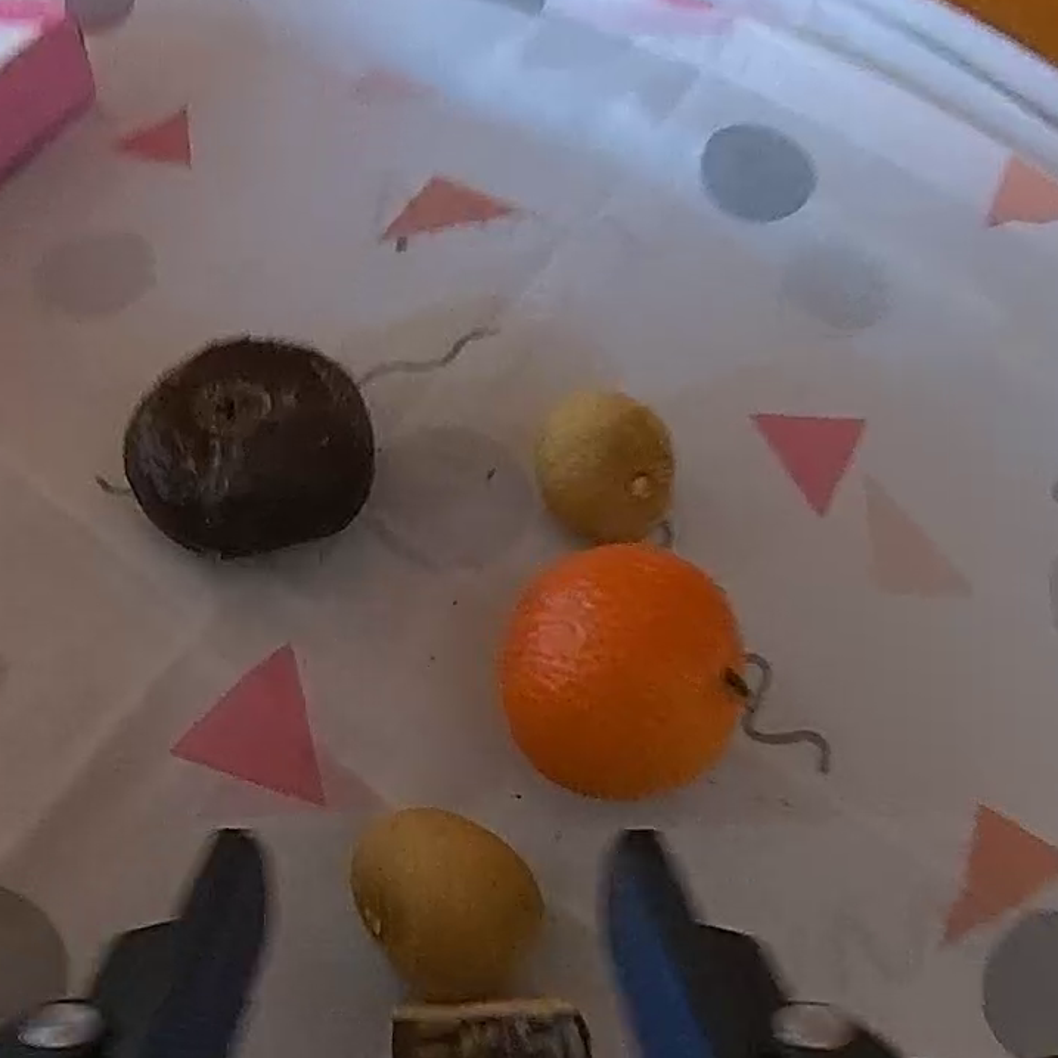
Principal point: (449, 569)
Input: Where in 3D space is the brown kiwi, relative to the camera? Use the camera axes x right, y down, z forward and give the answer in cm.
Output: (0.1, 3.9, 11.8)
